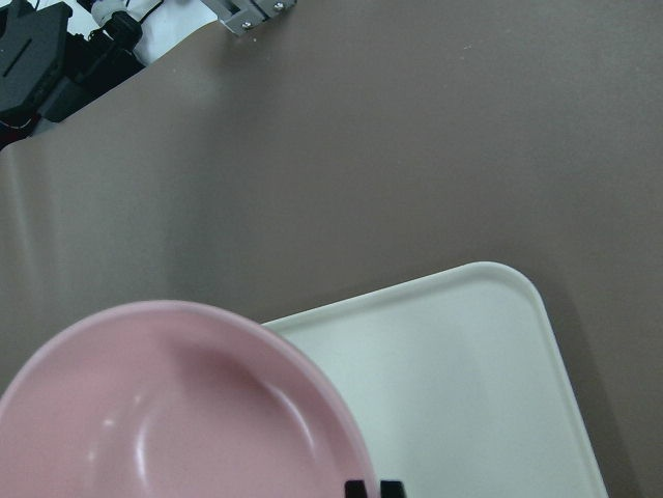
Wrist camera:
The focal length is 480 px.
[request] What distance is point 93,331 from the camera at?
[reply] 186 mm
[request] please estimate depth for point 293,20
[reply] 403 mm
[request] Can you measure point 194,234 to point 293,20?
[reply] 202 mm
